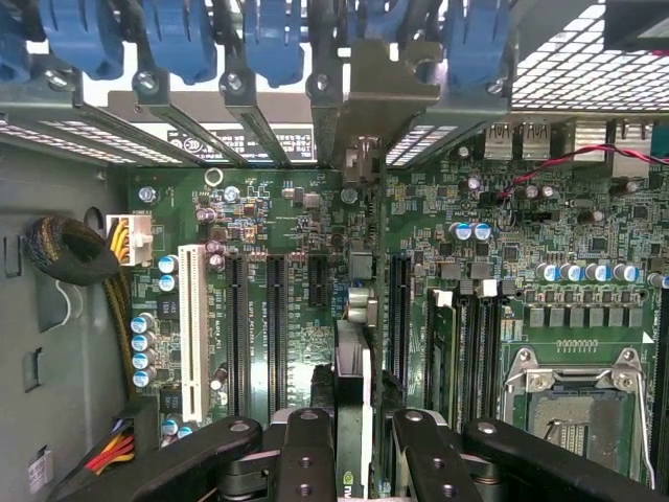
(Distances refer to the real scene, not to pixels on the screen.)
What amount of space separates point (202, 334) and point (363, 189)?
10.7 centimetres

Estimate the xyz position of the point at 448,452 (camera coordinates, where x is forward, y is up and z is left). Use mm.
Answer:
(89, -43, -25)

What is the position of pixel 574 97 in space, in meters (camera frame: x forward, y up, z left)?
(0.150, 0.058, -0.089)

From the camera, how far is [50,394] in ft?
0.522

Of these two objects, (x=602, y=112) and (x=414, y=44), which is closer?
(x=414, y=44)

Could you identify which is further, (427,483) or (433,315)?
(433,315)

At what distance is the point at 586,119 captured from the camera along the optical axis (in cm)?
17.4

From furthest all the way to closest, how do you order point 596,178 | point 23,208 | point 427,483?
1. point 596,178
2. point 23,208
3. point 427,483

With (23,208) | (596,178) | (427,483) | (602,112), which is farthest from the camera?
(596,178)

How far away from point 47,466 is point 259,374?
0.092 metres

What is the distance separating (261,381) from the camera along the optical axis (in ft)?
0.692

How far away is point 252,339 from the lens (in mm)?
209

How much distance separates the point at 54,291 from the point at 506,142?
0.665 feet

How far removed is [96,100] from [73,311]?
3.90 inches

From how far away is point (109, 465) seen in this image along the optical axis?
178mm

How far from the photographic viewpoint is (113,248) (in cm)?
17.2

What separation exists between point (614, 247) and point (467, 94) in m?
0.165

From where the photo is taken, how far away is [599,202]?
0.209 meters

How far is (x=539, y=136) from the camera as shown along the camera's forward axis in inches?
7.44

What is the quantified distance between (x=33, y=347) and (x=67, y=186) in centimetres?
6.5

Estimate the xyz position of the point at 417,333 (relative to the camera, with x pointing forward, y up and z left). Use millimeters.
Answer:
(211, -40, -43)

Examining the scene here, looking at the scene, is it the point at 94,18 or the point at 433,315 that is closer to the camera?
the point at 94,18

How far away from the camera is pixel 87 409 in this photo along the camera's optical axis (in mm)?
182
